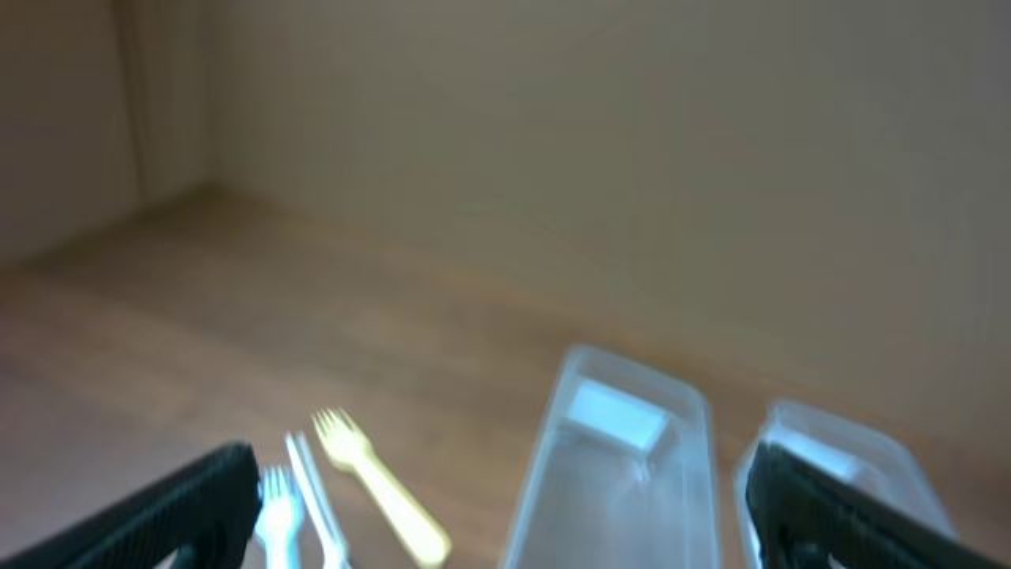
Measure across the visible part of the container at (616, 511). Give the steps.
Real span ≈ 16.0 cm
Edge pixels: (533, 457), (711, 457)
Apparent span = 711 - 533 = 178 px
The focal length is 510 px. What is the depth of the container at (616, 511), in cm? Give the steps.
Distance = focal length · real span / apparent span = 510 · 16.0 / 178 = 45.8 cm
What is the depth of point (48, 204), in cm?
54.6
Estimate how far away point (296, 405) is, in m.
0.469
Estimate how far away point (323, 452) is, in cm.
43.6
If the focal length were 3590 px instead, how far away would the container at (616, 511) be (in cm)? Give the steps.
Distance = focal length · real span / apparent span = 3590 · 16.0 / 178 = 322.7 cm
